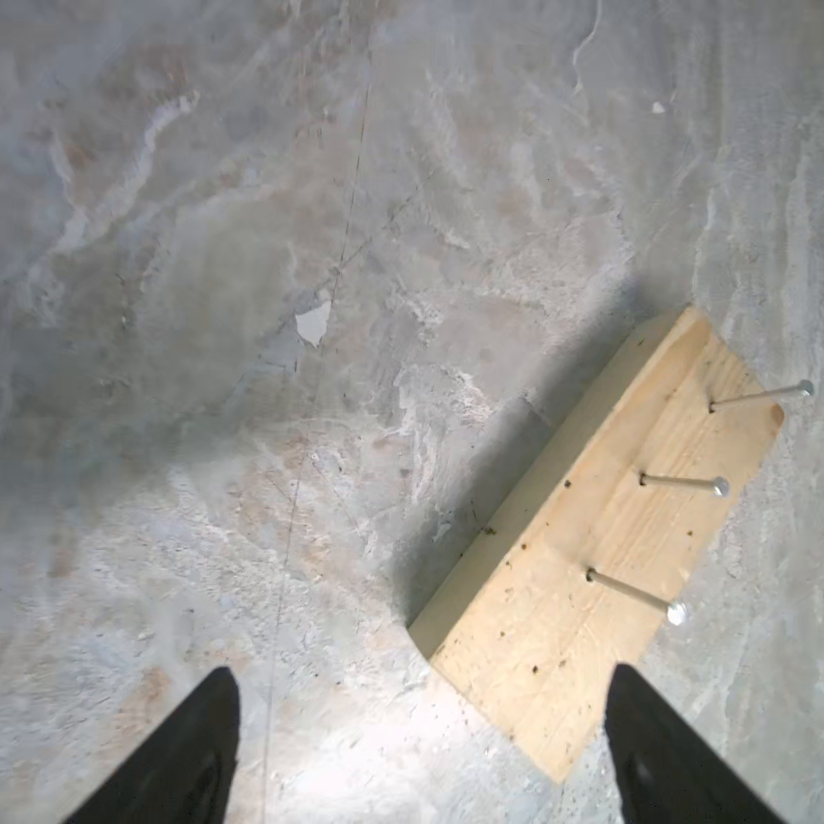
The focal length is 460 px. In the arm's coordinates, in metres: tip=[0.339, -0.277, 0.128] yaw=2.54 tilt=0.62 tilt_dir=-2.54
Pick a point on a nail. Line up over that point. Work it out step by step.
Nail: at (803, 390)
Where the gripper would land: (354, 567)
Error right in the image ≈ 0.206 m
Error up in the image ≈ 0.076 m
Image right, in the arm's axes = (cos(yaw), sin(yaw)) = (cos(2.54), sin(2.54)) = (-0.824, 0.566)
Image up, in the arm's axes = (-sin(yaw), cos(yaw)) = (-0.566, -0.824)
Move = error right * image right + error up * image up = 0.206 * (-0.824, 0.566) + 0.076 * (-0.566, -0.824) = (-0.213, 0.054) m
Goal = tip + move = (0.339, -0.277) + (-0.213, 0.054) = (0.126, -0.223) m
Length of the move = sqrt((-0.213)^2 + 0.054^2) = 0.220 m
Lined up to begin with (within 0.02 m)? 0.220 >= 0.02, so no
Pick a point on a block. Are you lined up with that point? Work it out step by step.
Block: at (523, 633)
Where the gripper would land: (354, 567)
Error right in the image ≈ 0.066 m
Error up in the image ≈ -0.022 m
Image right, in the arm's axes = (cos(yaw), sin(yaw)) = (cos(2.54), sin(2.54)) = (-0.824, 0.566)
Image up, in the arm's axes = (-sin(yaw), cos(yaw)) = (-0.566, -0.824)
Move = error right * image right + error up * image up = 0.066 * (-0.824, 0.566) + (-0.022) * (-0.566, -0.824) = (-0.042, 0.055) m
Goal = tip + move = (0.339, -0.277) + (-0.042, 0.055) = (0.297, -0.222) m
Length of the move = sqrt((-0.042)^2 + 0.055^2) = 0.069 m
Lined up (within 0.02 m)? 0.069 >= 0.02, so no
